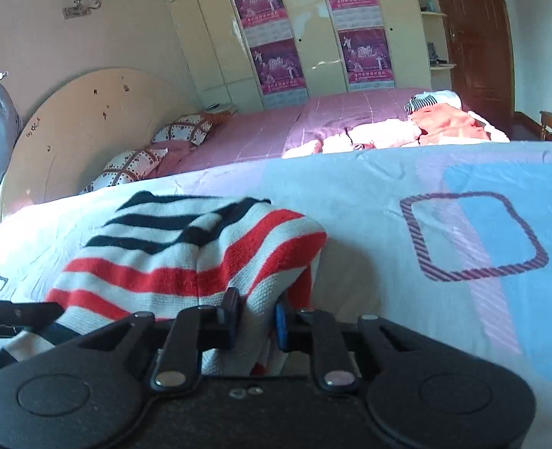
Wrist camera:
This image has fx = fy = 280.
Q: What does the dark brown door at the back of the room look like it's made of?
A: Wood, by the look of it.
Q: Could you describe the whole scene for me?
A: This is a bedroom seen from behind a black gripper, which is at a striped piece of knitted fabric lying on a pale blue bed covering. Further back there is a purple bedspread with patterned pillows, a rounded headboard and some rumpled pink and orange cloth. Behind that are pale cupboard doors with purple posters, and a brown door on the right.
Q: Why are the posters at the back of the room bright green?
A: They aren't green; they're mostly purple.
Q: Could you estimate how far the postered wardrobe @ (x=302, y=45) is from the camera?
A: 2047 millimetres.
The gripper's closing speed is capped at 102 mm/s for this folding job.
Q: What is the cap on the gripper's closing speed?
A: 102 mm/s
